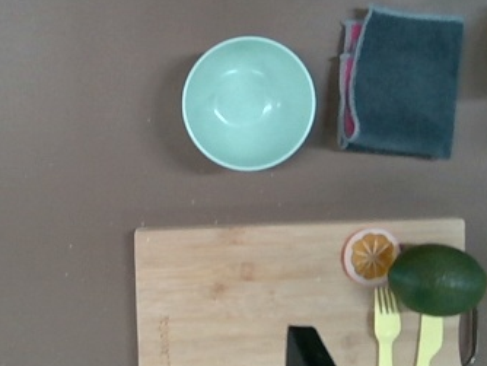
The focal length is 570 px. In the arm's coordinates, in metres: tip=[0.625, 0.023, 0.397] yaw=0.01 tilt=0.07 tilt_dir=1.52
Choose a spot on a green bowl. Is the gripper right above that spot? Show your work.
Green bowl: at (248, 98)
Where the gripper would land: (146, 175)
Gap right in the picture ≈ 0.100 m
Gap up in the picture ≈ 0.075 m
Picture right, in the arm's axes = (cos(yaw), sin(yaw)) = (cos(0.01), sin(0.01)) = (1.000, 0.010)
Picture up, in the arm's axes = (-sin(yaw), cos(yaw)) = (-0.010, 1.000)
Move = gap right × picture right + gap up × picture up = 0.100 × (1.000, 0.010) + 0.075 × (-0.010, 1.000) = (0.099, 0.076) m
Goal = tip + move = (0.625, 0.023) + (0.099, 0.076) = (0.724, 0.099) m
Distance to move = √(0.099² + 0.076²) = 0.125 m
Lined up (within 0.02 m)? 0.125 ≥ 0.02, so no
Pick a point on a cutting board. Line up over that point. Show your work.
Cutting board: at (222, 290)
Where the gripper would land: (146, 175)
Gap right in the picture ≈ 0.074 m
Gap up in the picture ≈ -0.116 m
Picture right, in the arm's axes = (cos(yaw), sin(yaw)) = (cos(0.01), sin(0.01)) = (1.000, 0.010)
Picture up, in the arm's axes = (-sin(yaw), cos(yaw)) = (-0.010, 1.000)
Move = gap right × picture right + gap up × picture up = 0.074 × (1.000, 0.010) + (-0.116) × (-0.010, 1.000) = (0.075, -0.115) m
Goal = tip + move = (0.625, 0.023) + (0.075, -0.115) = (0.700, -0.092) m
Distance to move = √(0.075² + (-0.115)²) = 0.137 m
Lined up before moving (within 0.02 m)? 0.137 ≥ 0.02, so no
